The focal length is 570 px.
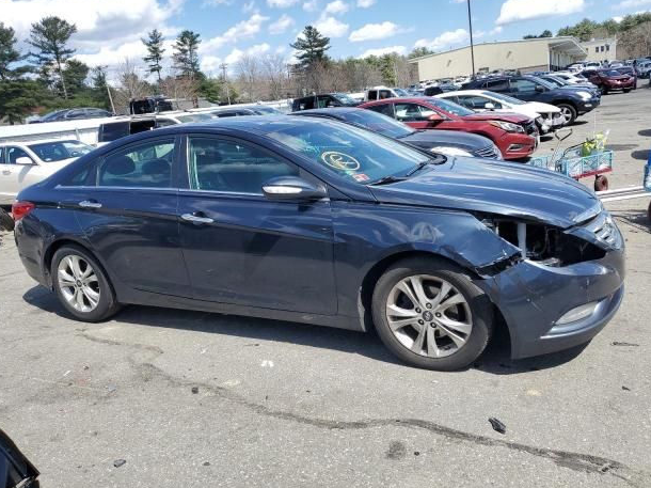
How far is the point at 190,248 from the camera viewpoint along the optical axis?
4.20 metres

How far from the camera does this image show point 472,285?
3.30 m

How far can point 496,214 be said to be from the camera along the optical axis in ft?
10.9

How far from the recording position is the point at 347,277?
3.65m

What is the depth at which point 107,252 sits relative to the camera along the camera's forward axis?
4.67 metres

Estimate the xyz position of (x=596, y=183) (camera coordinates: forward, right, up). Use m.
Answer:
(8.02, 3.84, 0.86)

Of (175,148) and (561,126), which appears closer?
(175,148)

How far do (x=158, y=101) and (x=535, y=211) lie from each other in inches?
1313

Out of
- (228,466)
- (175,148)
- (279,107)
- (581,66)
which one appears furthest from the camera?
(581,66)

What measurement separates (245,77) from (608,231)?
7060 centimetres

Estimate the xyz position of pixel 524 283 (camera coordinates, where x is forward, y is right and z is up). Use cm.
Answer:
(321, 113, -22)

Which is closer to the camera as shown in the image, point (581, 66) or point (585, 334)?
point (585, 334)

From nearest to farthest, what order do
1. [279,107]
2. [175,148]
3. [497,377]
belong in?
[497,377] → [175,148] → [279,107]

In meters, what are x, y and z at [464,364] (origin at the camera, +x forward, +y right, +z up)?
(3.50, 0.86, -0.75)

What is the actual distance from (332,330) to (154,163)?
192 cm

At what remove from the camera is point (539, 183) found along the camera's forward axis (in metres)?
3.81

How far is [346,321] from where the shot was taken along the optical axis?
3782 mm

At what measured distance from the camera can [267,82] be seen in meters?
67.4

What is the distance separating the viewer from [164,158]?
14.5 feet

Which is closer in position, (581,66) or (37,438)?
(37,438)

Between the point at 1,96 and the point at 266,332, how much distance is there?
60.6 metres

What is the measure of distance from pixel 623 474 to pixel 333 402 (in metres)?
1.55

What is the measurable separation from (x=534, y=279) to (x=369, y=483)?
145cm
